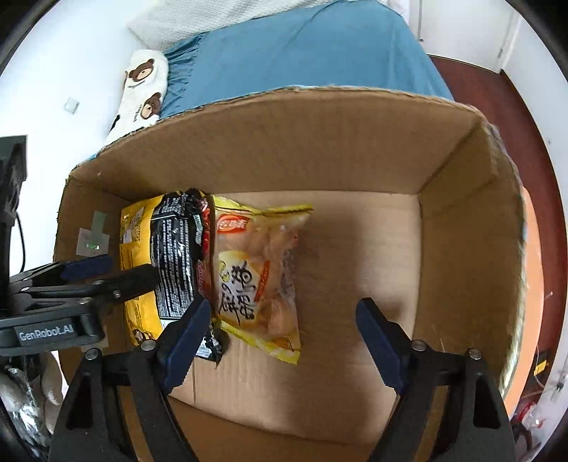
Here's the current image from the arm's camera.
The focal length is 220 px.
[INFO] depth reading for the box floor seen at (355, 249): 6.3 in
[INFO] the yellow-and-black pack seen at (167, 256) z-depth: 6.3 in
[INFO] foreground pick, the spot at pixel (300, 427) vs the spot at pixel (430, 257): the spot at pixel (430, 257)
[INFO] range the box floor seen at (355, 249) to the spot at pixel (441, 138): 4.0 in
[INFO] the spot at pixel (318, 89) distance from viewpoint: 2.8 in
